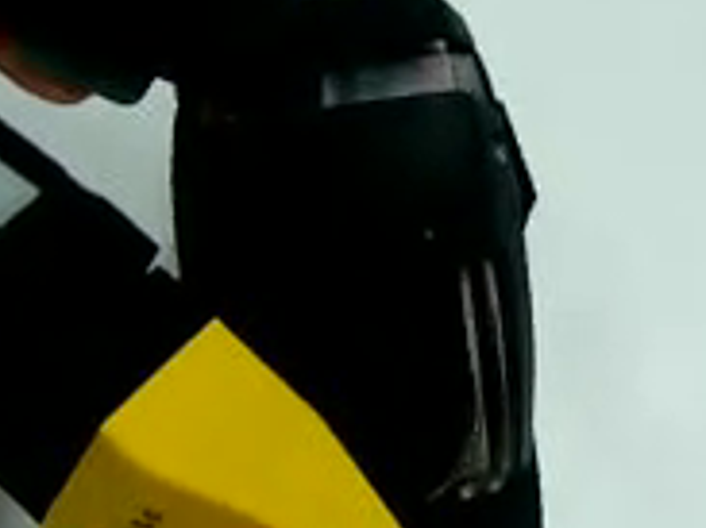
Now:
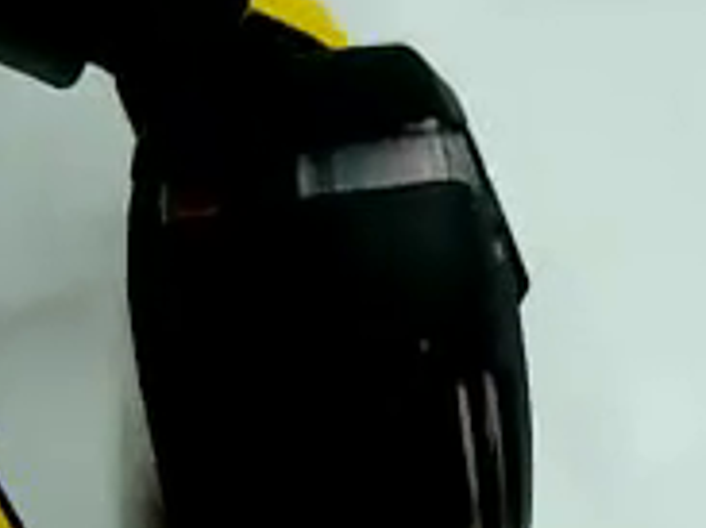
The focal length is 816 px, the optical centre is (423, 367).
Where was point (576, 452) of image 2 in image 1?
[601, 395]
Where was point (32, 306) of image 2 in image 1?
hidden
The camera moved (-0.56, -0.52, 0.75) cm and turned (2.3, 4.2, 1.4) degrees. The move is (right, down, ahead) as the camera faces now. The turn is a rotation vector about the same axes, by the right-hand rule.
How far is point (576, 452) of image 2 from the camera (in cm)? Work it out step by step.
In image 1: (601, 395)
Lens distortion: small
Corrected for the turn = (601, 395) rotated by (-2.3, -4.2, -1.4) degrees = (541, 424)
Shift in x = 541 - 576 = -35 px
Pixels from centre = 541 - 423 = 118 px
Depth = (focal length * move right - pixels from centre * move ahead) / shift = (816 * (-0.56) - 118 * 0.75) / (-35) = (-456.96 - 88.5) / (-35) = -545.46 / (-35) = 15.6 cm
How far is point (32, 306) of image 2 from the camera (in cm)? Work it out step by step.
In image 1: hidden, so can't triangulate
Estimated depth: about 18.6 cm
